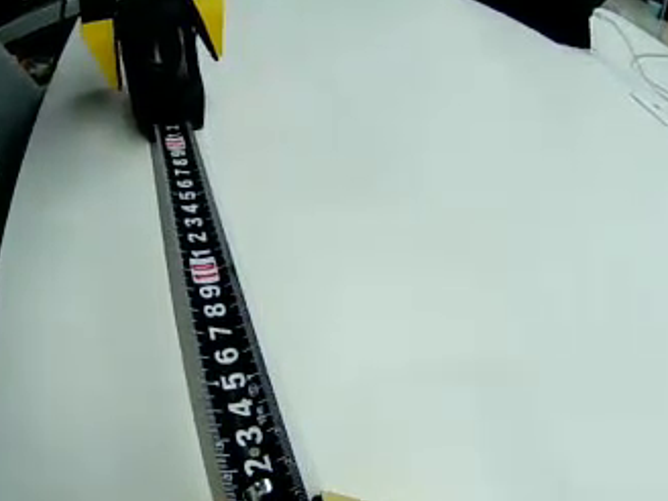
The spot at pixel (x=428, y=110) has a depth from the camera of 0.29 m.
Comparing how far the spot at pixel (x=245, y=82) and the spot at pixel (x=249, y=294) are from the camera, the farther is the spot at pixel (x=245, y=82).
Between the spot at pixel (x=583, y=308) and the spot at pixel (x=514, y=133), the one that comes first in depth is the spot at pixel (x=583, y=308).
